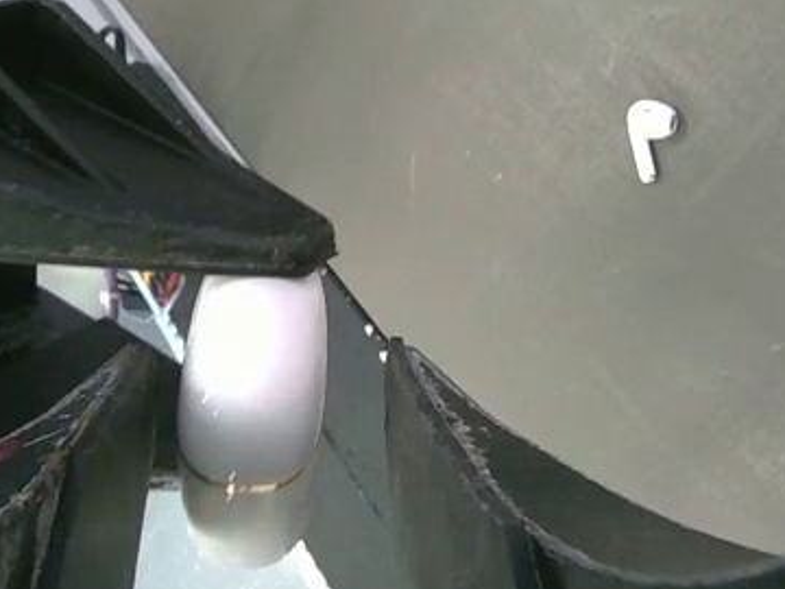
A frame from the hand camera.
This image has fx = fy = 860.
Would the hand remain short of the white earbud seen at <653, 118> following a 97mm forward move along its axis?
yes
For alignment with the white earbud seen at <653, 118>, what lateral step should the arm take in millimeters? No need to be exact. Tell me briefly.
147mm to the right or so.
